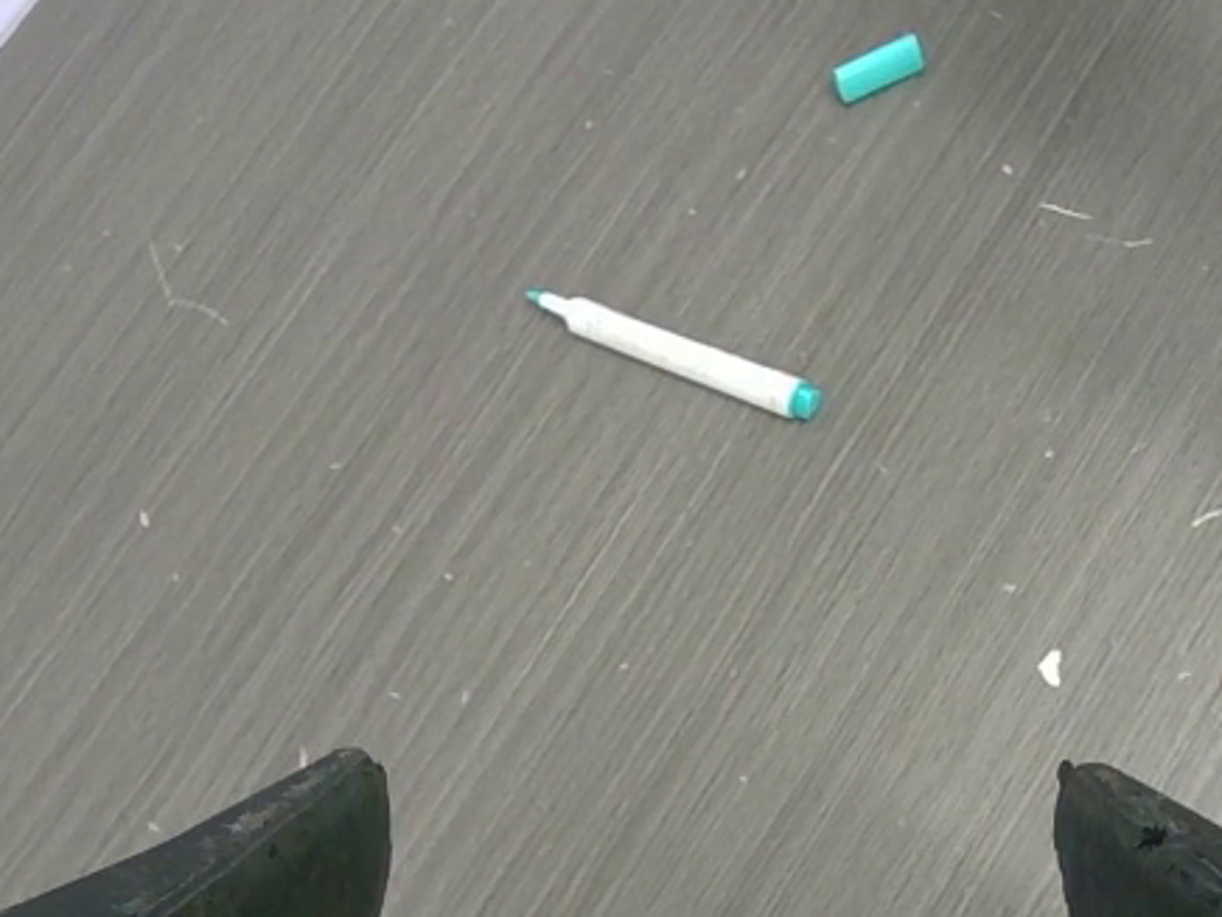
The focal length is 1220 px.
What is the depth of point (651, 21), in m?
0.45
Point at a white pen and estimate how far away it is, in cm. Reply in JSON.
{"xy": [693, 363], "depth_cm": 39.9}
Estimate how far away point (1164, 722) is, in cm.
34.7
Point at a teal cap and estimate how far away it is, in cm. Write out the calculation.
Position in the image: (884, 68)
Edge pixels: (835, 88), (919, 50)
Size in pixels = sqrt((919 - 835)^2 + (88 - 50)^2) = 92 px
True size ≈ 3.1 cm
Distance = focal length * true size / size in pixels = 1220 * 3.1 / 92 = 41.1 cm
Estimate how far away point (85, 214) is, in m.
0.48
